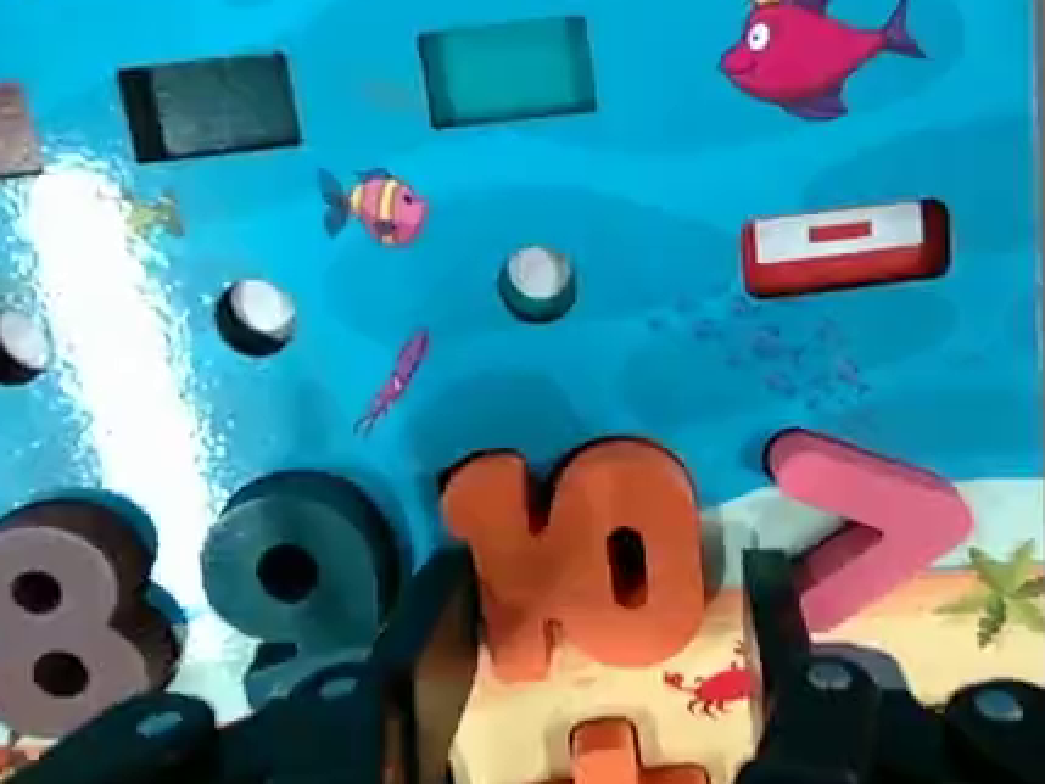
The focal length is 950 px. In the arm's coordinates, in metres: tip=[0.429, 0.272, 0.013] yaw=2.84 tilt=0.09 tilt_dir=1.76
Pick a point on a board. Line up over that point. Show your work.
Board: pixel (612, 132)
Spot straight below the gripper: (614, 585)
Offset right in the image ~ 0.001 m
Offset up in the image ~ 0.074 m
Image right, in the arm's axes = (cos(yaw), sin(yaw)) = (cos(2.84), sin(2.84)) = (-0.955, 0.297)
Image up, in the arm's axes = (-sin(yaw), cos(yaw)) = (-0.297, -0.955)
Move = offset right * image right + offset up * image up = 0.001 * (-0.955, 0.297) + 0.074 * (-0.297, -0.955) = (-0.023, -0.070) m
Goal = tip + move = (0.429, 0.272) + (-0.023, -0.070) = (0.406, 0.202) m
Length of the move = sqrt((-0.023)**2 + (-0.070)**2) = 0.074 m
Already lined up (within 0.02 m)? 0.074 >= 0.02, so no
